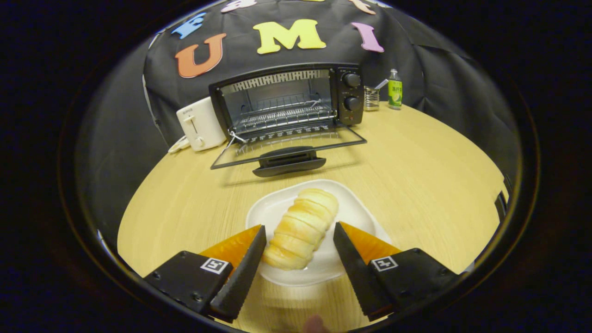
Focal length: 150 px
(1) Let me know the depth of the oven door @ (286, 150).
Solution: approx. 20.9 cm
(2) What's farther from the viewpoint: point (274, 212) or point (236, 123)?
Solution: point (236, 123)
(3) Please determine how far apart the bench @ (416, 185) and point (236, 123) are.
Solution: approx. 40.7 cm
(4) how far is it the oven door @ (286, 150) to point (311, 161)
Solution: approx. 4.0 cm
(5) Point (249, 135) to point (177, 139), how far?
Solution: approx. 69.5 cm
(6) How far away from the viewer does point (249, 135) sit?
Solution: approx. 32.2 cm
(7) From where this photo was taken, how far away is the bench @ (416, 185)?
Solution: approx. 18.0 cm
